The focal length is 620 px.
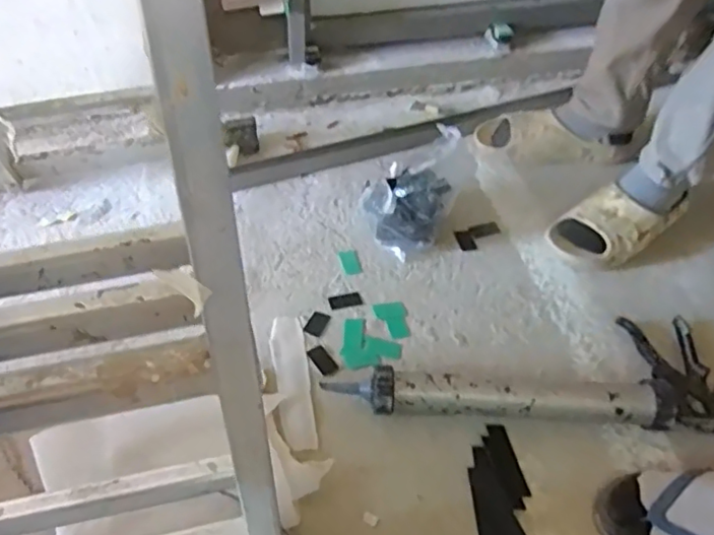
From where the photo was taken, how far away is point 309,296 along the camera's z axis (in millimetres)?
1012

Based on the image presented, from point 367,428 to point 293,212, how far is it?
1.436ft

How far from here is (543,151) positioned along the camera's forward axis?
1262 mm

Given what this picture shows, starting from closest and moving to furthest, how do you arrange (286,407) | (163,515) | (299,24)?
1. (163,515)
2. (286,407)
3. (299,24)

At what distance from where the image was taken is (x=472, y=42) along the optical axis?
1391mm

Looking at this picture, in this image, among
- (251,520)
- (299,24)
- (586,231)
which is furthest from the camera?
(299,24)

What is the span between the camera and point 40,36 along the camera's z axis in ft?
3.585

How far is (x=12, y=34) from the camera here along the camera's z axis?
1046 mm

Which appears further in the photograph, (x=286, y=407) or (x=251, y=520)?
(x=286, y=407)

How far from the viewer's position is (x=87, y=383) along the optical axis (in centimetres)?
33.2

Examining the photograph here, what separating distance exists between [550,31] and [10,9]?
1.073 meters

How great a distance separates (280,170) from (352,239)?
8.98 inches

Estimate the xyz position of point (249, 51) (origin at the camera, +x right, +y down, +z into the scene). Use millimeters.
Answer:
(-233, -464, 1309)

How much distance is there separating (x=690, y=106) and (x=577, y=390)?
466 millimetres

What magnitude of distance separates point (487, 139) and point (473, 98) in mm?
174

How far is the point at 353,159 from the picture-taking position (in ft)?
4.043

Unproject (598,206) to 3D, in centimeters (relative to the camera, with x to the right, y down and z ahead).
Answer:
(39.4, -10.0, 108.2)

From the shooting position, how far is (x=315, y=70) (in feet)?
4.278

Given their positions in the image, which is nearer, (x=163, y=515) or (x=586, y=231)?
(x=163, y=515)

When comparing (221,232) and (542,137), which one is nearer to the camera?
(221,232)

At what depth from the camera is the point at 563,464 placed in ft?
2.793

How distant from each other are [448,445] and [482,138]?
0.654m

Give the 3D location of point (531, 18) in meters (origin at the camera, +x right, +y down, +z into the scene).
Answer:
(0.363, -0.527, 1.370)
